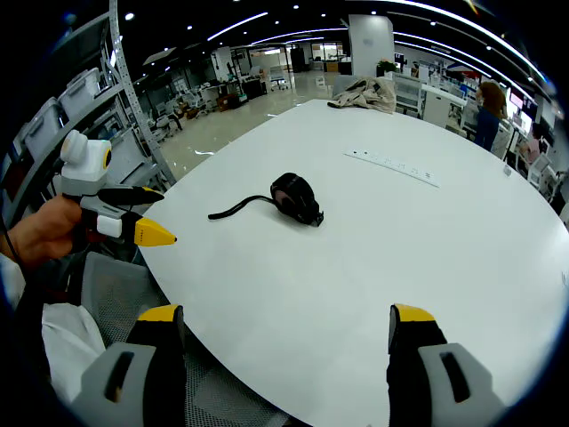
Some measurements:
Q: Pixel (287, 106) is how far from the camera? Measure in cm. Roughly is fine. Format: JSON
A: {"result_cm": 338}
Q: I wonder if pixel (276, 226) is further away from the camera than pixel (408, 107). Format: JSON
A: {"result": false}
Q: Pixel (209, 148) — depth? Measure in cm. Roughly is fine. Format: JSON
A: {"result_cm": 257}
